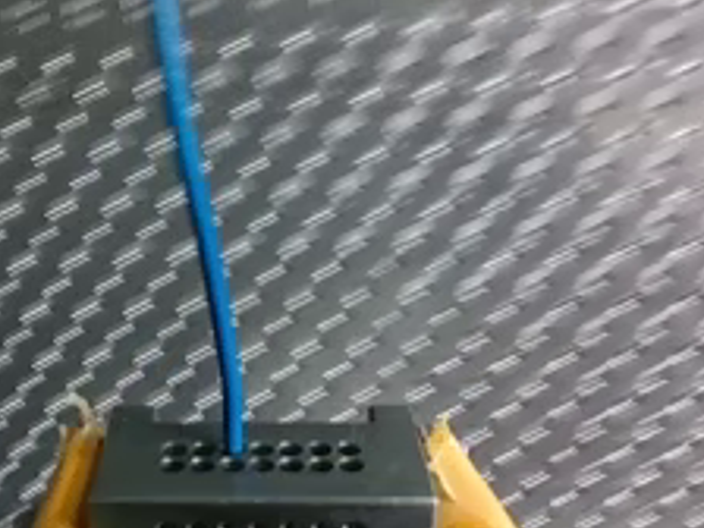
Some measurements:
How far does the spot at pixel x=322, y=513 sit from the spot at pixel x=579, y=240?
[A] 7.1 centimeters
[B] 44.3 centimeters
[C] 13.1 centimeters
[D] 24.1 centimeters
[D]
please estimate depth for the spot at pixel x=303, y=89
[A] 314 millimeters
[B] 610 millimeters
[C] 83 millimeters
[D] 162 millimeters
[A]
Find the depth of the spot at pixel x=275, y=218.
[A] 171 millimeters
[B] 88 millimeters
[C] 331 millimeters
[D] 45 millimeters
[C]
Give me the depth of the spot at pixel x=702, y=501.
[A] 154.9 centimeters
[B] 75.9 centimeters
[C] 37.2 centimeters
[C]
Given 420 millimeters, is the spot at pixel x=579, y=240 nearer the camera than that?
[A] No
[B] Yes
[B]
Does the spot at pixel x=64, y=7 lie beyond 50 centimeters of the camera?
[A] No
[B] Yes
[A]
